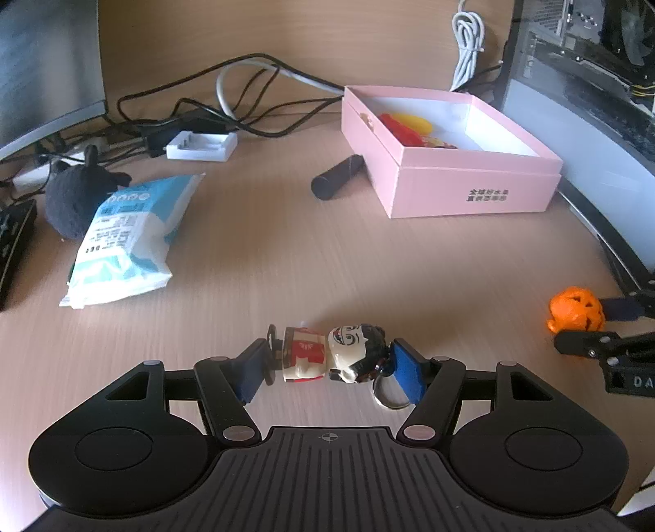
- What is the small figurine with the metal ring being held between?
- It is held between the two jaws of the black gripper.
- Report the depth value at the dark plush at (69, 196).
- 18.0 centimetres
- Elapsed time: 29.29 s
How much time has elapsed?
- 29.29 s
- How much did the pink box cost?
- The photo can't tell us what the pink box cost.
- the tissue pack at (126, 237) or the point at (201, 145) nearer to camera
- The tissue pack
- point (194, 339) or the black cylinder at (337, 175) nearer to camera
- Point (194, 339)
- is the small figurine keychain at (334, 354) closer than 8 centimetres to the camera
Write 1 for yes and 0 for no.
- 0
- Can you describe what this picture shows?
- A black gripper holds a small figurine keychain over a wooden-looking desk with a pink box, a blue and white packet, a dark plush toy, cables and a small orange pumpkin.
